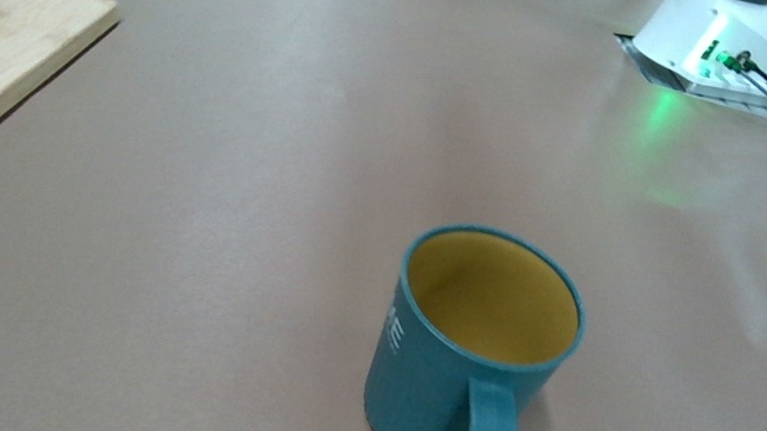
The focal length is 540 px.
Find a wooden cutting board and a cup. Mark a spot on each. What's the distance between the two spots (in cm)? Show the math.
Wooden cutting board: at (32, 24), depth ≈ 43.7 cm
Cup: at (485, 317), depth ≈ 27.2 cm
Gap in the image plane ≈ 41.1 cm
Depth gap = 43.7 - 27.2 = 16.5 cm
Straight-line distance = sqrt(gap in the image plane^2 + depth gap^2) = sqrt(41.1^2 + 16.5^2) = 44.3 cm
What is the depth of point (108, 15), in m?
0.486
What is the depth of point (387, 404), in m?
0.247
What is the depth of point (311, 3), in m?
0.660
